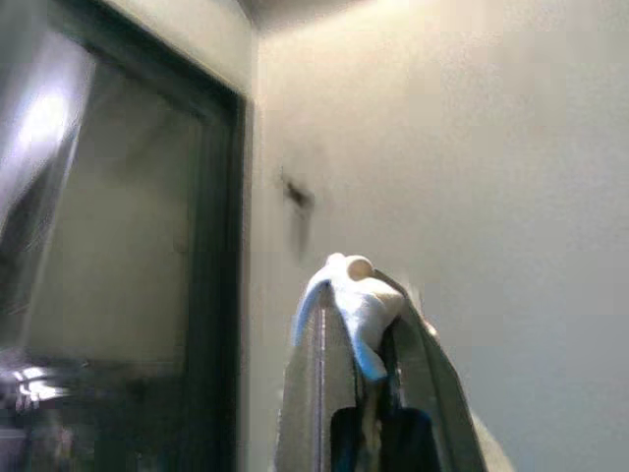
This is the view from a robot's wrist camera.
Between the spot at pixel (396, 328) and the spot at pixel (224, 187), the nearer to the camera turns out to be the spot at pixel (396, 328).
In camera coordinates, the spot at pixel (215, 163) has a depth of 92 cm.
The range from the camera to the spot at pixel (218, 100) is 94 cm.
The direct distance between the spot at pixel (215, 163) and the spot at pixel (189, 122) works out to 11 cm.
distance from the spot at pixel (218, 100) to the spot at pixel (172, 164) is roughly 20 cm
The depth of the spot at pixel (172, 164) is 87 cm.
